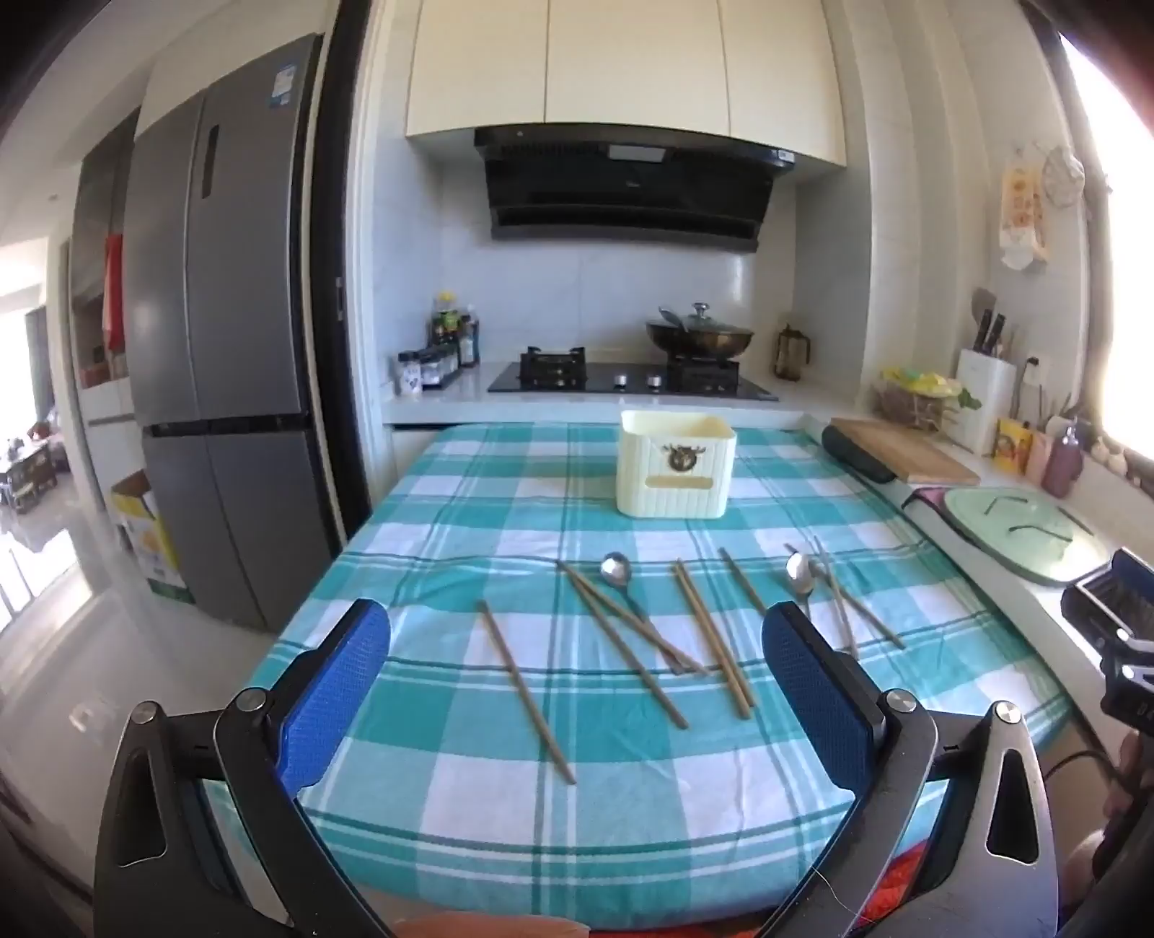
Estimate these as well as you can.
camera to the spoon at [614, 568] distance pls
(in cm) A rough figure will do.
That's 48 centimetres.
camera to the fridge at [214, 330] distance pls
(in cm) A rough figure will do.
That's 83 centimetres.
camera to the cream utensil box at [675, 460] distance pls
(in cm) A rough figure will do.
That's 58 centimetres.
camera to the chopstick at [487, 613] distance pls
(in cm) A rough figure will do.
That's 43 centimetres.
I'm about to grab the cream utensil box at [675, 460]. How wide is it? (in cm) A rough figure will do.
It's about 16 centimetres across.
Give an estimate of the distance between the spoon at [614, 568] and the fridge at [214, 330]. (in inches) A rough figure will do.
Best guess: 45 inches.
